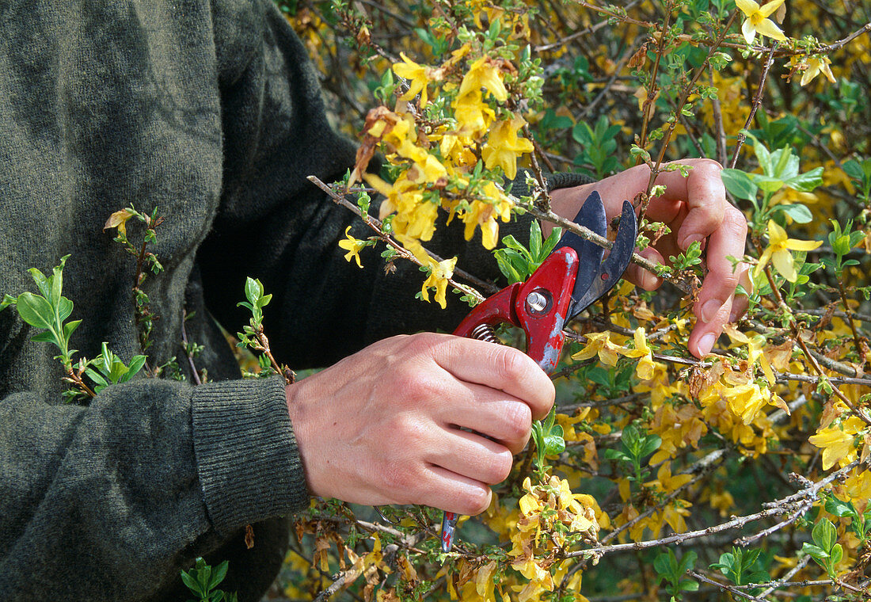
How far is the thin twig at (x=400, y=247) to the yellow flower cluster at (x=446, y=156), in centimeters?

11.6 cm

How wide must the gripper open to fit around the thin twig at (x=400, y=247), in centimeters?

0.4 cm

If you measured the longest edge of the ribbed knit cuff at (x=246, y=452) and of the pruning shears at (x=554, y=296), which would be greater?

the pruning shears

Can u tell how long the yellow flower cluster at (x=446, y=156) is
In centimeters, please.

11.6 cm

